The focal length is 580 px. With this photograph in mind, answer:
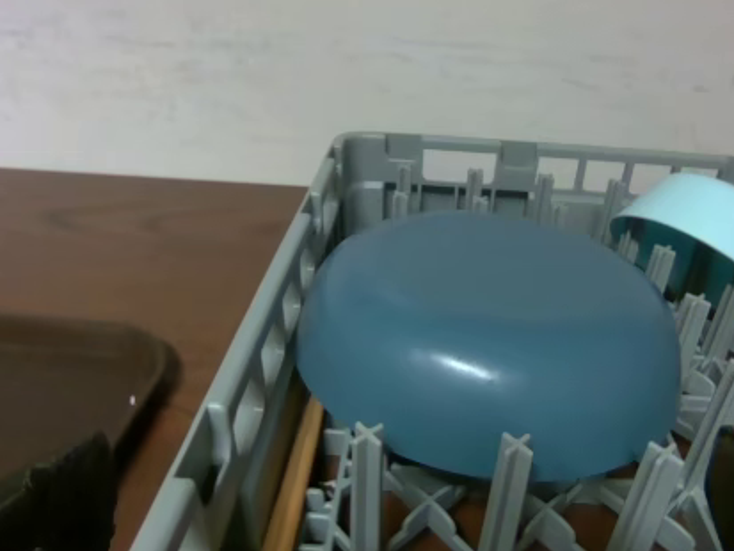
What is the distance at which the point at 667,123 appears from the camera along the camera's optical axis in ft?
1.77

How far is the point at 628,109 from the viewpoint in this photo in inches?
21.19

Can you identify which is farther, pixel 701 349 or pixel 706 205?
pixel 701 349

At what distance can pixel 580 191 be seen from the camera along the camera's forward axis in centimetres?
46.6

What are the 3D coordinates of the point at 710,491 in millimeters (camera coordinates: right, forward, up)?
(56, 90, -35)

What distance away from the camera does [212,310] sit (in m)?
0.42

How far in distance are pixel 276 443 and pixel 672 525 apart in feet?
0.60

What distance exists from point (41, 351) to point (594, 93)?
503 mm

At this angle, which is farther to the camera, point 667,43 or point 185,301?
point 667,43

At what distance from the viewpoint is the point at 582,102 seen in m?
0.54

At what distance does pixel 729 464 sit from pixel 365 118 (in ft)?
1.71

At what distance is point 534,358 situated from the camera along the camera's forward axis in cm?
22.8

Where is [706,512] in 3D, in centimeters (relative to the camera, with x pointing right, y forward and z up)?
(16.2, 26.3, -11.4)

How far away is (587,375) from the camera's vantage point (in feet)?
0.74

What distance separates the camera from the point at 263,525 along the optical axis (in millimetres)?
245

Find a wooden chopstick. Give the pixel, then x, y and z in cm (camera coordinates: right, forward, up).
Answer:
(287, 502), at (-3.5, 25.9, -10.0)

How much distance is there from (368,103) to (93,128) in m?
0.28

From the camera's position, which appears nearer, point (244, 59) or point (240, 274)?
point (240, 274)
